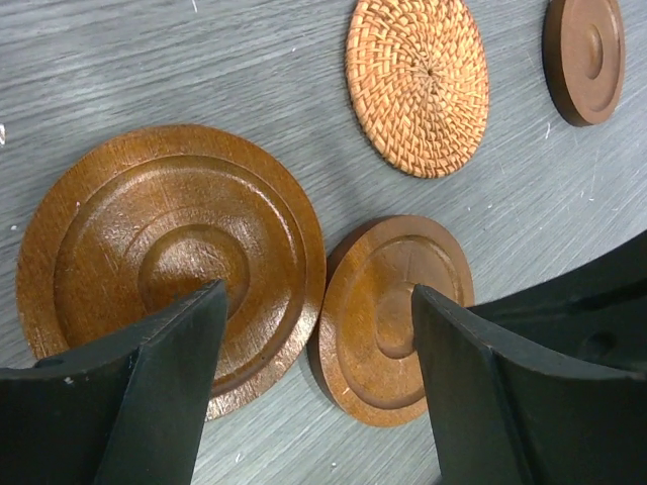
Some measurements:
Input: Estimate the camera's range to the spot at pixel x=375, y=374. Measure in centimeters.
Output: Close to 19.7 centimeters.
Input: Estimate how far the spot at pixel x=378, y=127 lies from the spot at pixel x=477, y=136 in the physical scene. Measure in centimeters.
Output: About 7.8 centimeters apart.
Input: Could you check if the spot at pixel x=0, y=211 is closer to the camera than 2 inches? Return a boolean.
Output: false
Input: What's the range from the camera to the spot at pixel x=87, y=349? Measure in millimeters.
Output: Looks like 83 millimeters.
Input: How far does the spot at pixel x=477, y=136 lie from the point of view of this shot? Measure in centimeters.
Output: The spot at pixel x=477, y=136 sits about 23.4 centimeters away.
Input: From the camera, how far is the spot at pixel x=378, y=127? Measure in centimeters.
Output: I'd estimate 19.1 centimeters.
